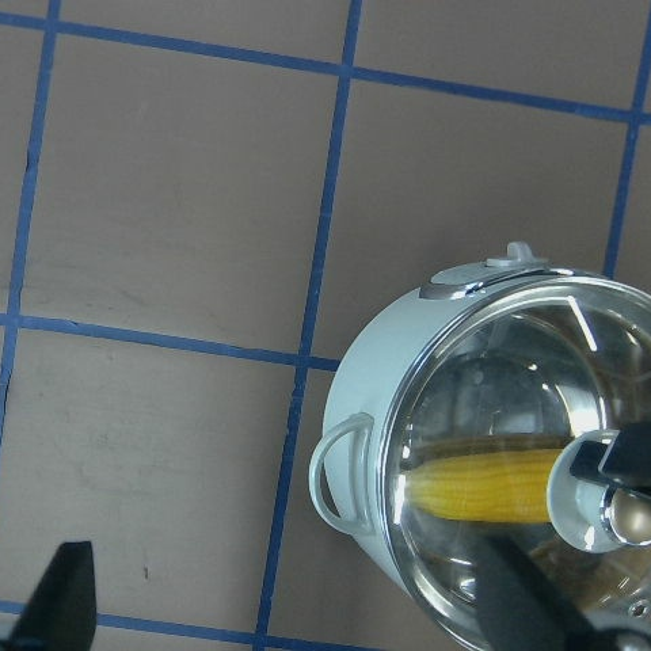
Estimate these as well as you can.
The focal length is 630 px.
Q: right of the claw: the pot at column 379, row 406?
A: Yes
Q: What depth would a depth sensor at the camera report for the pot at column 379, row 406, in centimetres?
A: 37.4 cm
